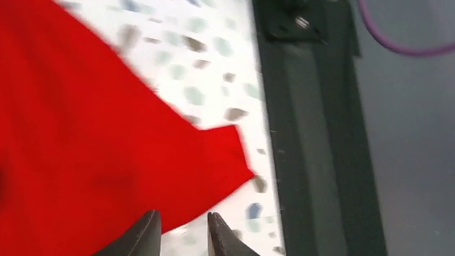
L/R of the red cloth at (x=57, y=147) w.r.t. gripper	Left
forward gripper travel left to the red cloth	0.087 m
